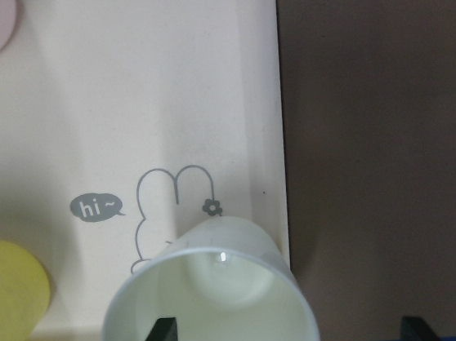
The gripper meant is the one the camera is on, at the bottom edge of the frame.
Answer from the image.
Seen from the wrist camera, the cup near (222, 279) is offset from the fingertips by 3.6 cm to the left.
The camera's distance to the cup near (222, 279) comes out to 21.7 cm.
